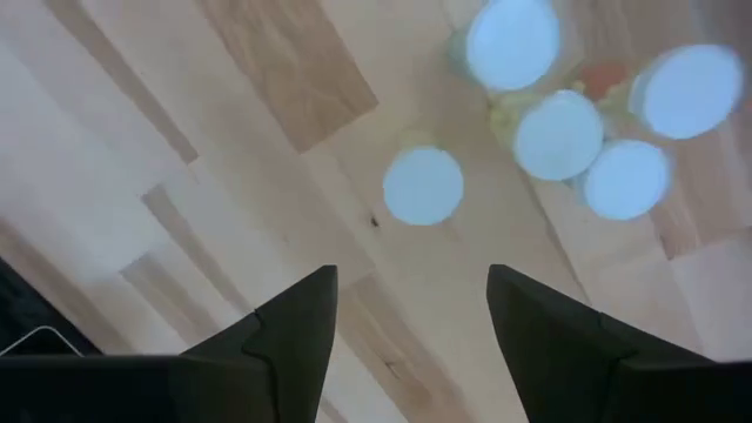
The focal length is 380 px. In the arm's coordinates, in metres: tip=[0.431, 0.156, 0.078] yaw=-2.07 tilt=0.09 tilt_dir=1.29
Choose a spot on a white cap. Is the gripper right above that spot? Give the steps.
White cap: at (424, 182)
Going straight down, the gripper lands at: (417, 186)
Offset right in the image ≈ 0.002 m
Offset up in the image ≈ 0.021 m
Image right, in the arm's axes = (cos(yaw), sin(yaw)) = (cos(-2.07), sin(-2.07)) = (-0.479, -0.878)
Image up, in the arm's axes = (-sin(yaw), cos(yaw)) = (0.878, -0.479)
Move = offset right · image right + offset up · image up = 0.002 · (-0.479, -0.878) + 0.021 · (0.878, -0.479) = (0.017, -0.012) m
Target = tip + move = (0.431, 0.156) + (0.017, -0.012) = (0.448, 0.144) m
Distance to move = √(0.017² + (-0.012)²) = 0.021 m
Lined up (within 0.02 m)? 0.021 ≥ 0.02, so no
